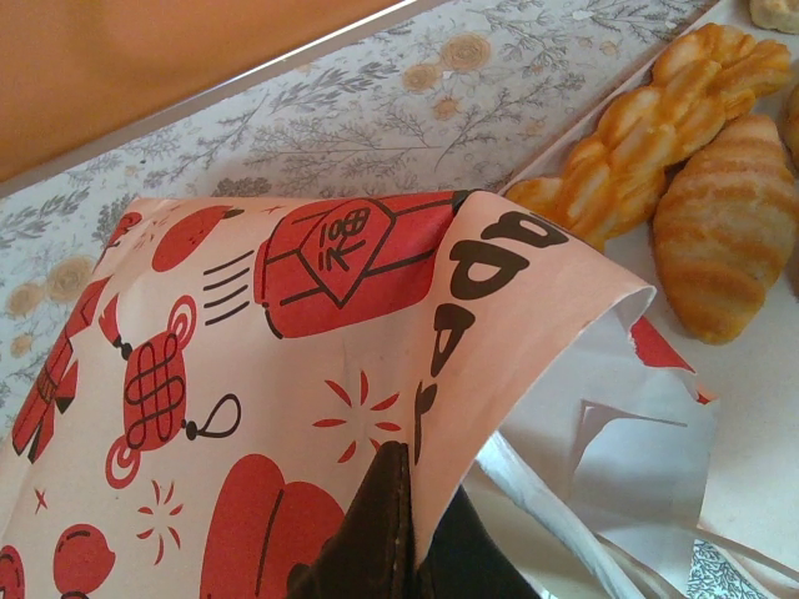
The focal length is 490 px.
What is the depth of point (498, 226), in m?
0.11
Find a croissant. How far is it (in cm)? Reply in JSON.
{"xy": [728, 211], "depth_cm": 25.1}
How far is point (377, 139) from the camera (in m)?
0.37
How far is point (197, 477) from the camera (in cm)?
15.8
